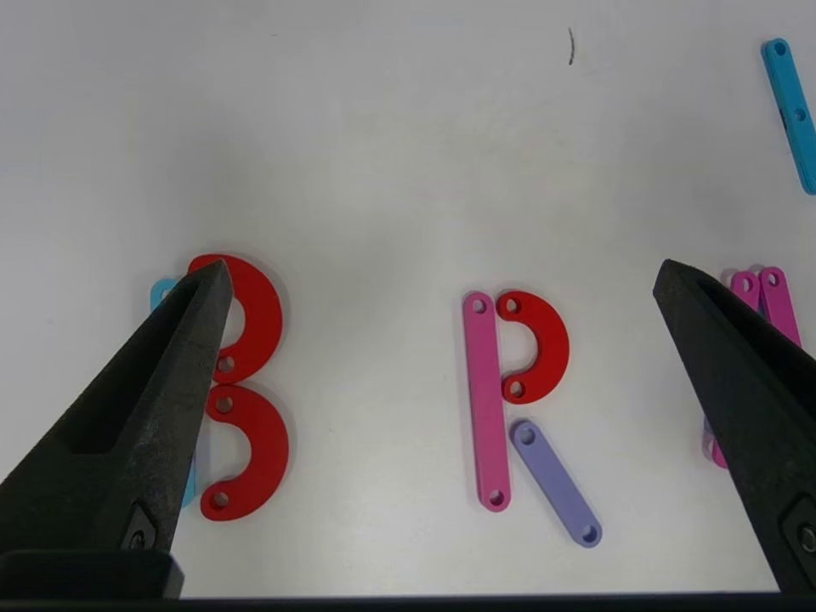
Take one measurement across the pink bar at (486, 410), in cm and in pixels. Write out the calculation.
Actual size ~ 13.2 cm
Opposite edges: (477, 291), (495, 511)
Size in pixels = sqrt((495 - 477)**2 + (511 - 291)**2) = 221 px
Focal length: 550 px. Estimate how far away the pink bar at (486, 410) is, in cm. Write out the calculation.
Distance from the camera = focal length * actual size / size in pixels = 550 * 13.2 / 221 = 32.9 cm
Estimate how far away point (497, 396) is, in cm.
32.9
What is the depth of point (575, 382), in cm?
34.7
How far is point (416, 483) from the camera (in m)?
0.321
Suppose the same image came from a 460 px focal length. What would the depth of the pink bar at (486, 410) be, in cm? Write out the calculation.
Distance from the camera = focal length * actual size / size in pixels = 460 * 13.2 / 221 = 27.5 cm
